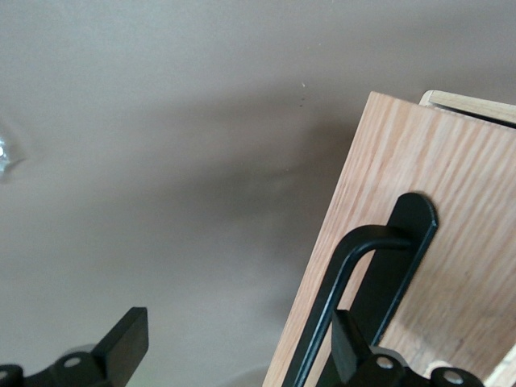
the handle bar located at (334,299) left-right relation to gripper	Right.
